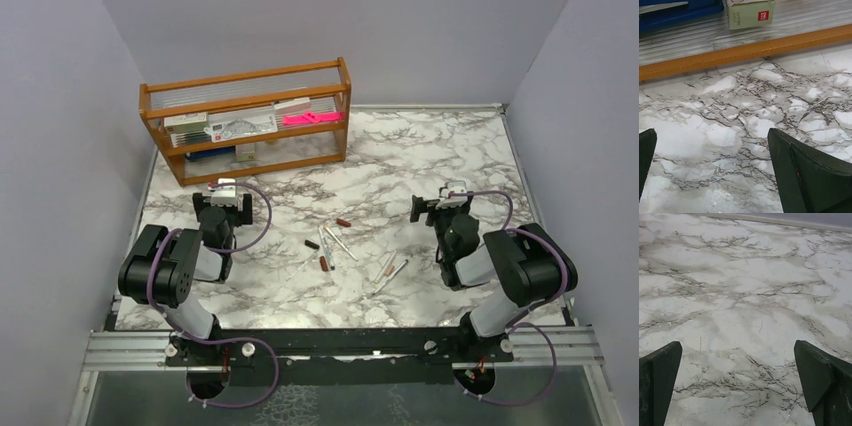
From the lens, pixel (830,194) is about 71 millimetres away.
Between the blue stapler located at (668,13) and pixel (796,191), the one lying at greater depth is the blue stapler located at (668,13).
Along the depth axis, pixel (664,105) lies beyond pixel (834,178) by 147 millimetres.
Comparing the small box located at (751,13) with pixel (723,182), the object at greater depth is the small box located at (751,13).
